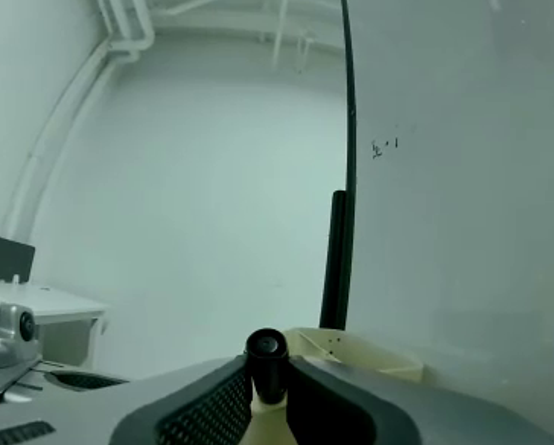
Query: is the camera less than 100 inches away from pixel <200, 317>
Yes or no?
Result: Yes.
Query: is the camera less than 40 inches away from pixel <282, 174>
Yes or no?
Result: No.
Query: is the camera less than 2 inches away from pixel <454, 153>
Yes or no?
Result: No.
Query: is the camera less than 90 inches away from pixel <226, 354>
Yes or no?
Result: Yes.
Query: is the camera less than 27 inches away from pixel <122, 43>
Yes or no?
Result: No.
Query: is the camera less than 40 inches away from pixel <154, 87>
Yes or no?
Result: No.
